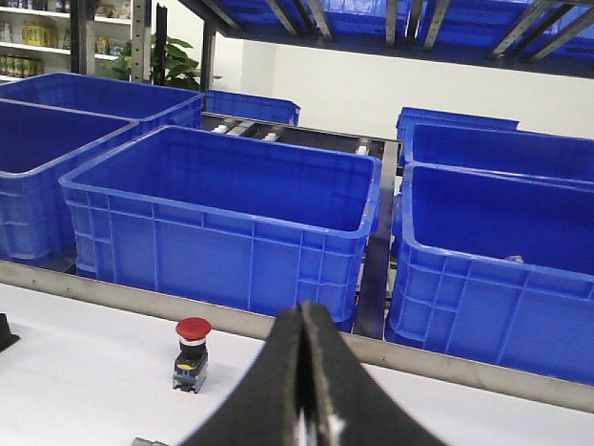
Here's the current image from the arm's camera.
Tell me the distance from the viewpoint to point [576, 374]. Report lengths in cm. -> About 57.9 centimetres from the camera.
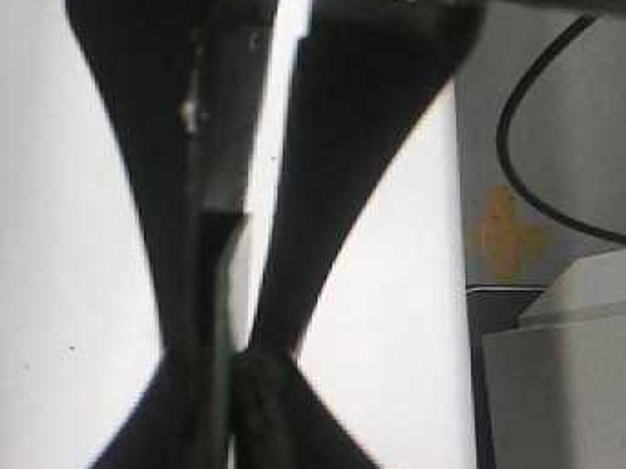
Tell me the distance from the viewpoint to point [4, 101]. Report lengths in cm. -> About 39.3 centimetres from the camera.
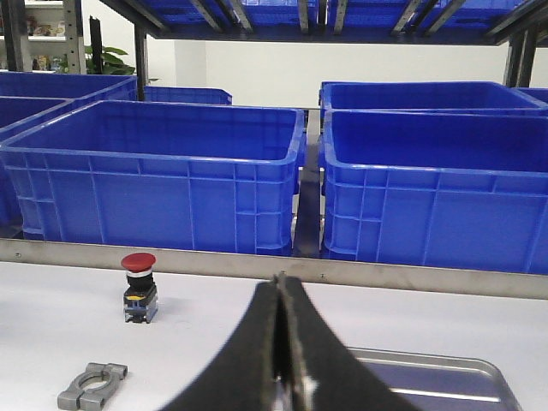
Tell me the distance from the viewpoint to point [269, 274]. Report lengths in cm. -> About 60.6 centimetres from the camera.
